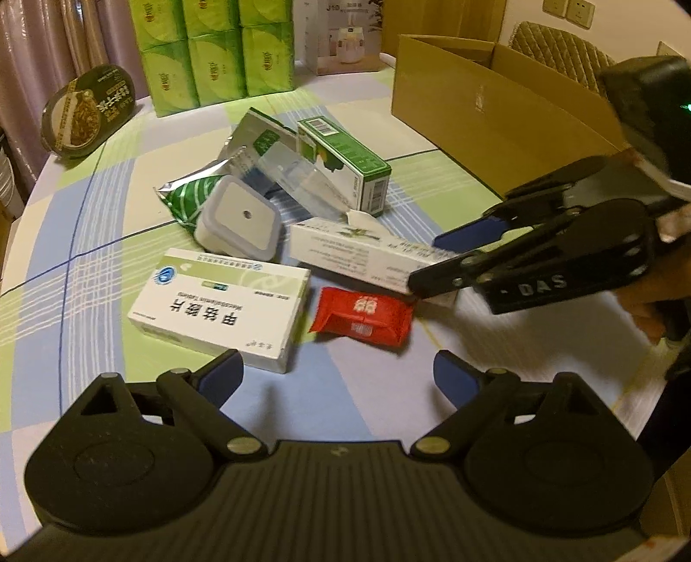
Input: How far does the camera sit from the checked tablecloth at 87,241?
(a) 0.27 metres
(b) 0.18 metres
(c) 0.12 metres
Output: (a) 0.27 metres
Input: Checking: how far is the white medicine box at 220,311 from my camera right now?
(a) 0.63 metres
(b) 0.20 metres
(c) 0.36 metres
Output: (b) 0.20 metres
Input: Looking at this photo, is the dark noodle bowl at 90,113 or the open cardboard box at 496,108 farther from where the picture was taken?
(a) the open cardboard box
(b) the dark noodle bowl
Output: (b) the dark noodle bowl
